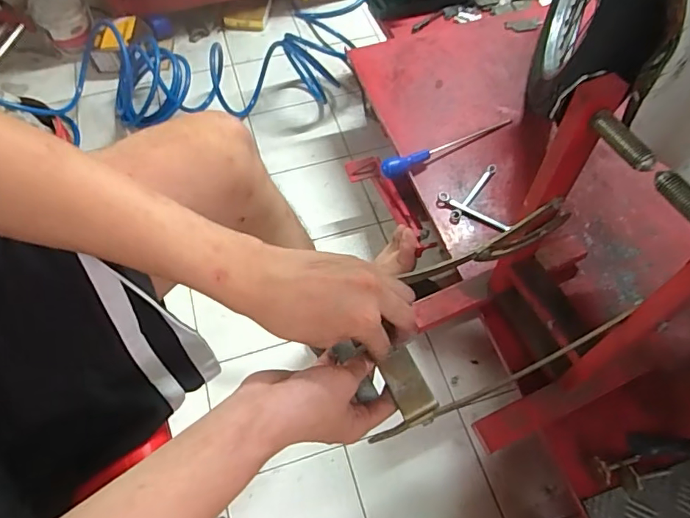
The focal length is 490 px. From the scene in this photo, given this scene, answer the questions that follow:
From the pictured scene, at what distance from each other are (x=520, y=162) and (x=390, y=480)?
57.0 centimetres

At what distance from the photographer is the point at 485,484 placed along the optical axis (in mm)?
762

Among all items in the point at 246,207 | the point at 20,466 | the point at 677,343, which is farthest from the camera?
the point at 677,343

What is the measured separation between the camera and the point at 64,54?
126.1 centimetres

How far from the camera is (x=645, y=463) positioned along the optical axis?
605 mm

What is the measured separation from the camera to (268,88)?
3.966ft

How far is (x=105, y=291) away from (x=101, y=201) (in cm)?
10.0

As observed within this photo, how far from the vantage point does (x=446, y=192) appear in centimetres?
81.9

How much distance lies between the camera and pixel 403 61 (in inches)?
38.83

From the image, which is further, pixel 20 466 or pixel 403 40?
pixel 403 40

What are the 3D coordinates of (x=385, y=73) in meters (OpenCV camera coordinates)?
(0.079, -0.366, 0.970)

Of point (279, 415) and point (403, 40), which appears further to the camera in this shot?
point (403, 40)

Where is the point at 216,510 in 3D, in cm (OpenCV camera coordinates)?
(-7.8, 15.3, 30.0)

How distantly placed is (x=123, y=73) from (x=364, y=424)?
107.4 cm

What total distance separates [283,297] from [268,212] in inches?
7.22

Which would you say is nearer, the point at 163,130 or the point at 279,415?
the point at 279,415

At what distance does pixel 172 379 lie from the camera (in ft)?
1.477

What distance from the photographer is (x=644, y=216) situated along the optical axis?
2.549 ft

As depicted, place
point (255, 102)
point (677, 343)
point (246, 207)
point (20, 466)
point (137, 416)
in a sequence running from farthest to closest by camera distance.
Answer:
1. point (255, 102)
2. point (677, 343)
3. point (246, 207)
4. point (137, 416)
5. point (20, 466)

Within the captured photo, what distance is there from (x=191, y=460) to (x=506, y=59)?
3.021ft

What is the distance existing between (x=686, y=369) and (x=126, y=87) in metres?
1.228

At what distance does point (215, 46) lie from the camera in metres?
1.066

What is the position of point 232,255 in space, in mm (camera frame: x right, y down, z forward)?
(-78, -2, 340)
